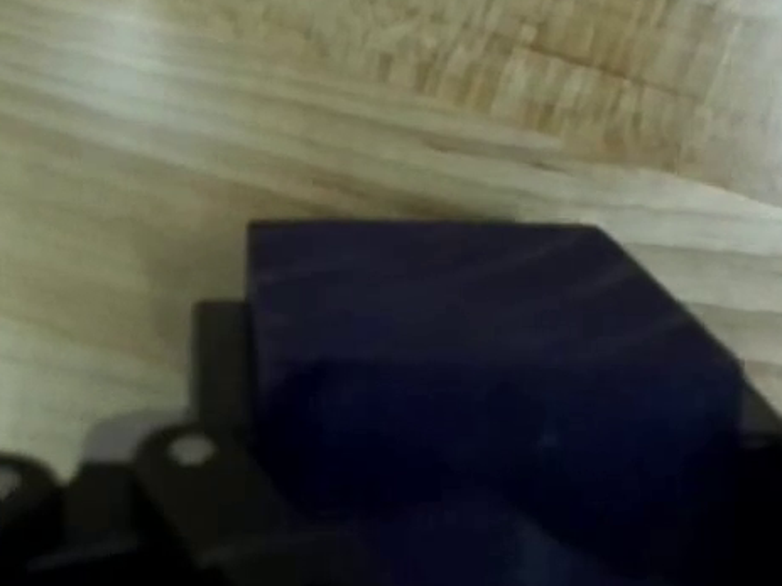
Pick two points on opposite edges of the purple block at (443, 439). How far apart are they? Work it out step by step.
Real size ≈ 5.4 cm
Edges: (254, 434), (747, 448)
Size in the image = √((747 - 254)² + (448 - 434)²) = 493 px
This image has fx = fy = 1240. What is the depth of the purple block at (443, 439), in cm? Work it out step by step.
Distance from the camera = focal length × real size / size in the image = 1240 × 5.4 / 493 = 13.6 cm
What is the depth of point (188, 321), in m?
0.19
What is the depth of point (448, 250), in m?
0.16
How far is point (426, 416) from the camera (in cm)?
12.9
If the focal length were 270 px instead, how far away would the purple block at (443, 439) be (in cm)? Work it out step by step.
Distance from the camera = focal length × real size / size in the image = 270 × 5.4 / 493 = 3.0 cm
